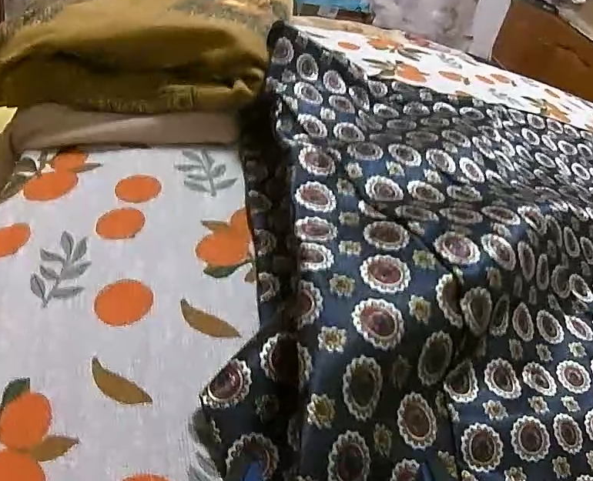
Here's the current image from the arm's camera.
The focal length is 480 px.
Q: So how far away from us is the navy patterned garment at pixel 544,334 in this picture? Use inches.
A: About 6.1 inches.
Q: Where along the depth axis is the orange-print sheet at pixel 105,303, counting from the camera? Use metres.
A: Its depth is about 0.155 metres.
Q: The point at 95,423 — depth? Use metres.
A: I'd say 0.123 metres.
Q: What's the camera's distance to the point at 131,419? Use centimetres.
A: About 12.6 centimetres from the camera.
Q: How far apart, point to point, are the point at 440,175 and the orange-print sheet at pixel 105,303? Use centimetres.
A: roughly 14.3 centimetres
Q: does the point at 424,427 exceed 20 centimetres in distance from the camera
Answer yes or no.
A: no
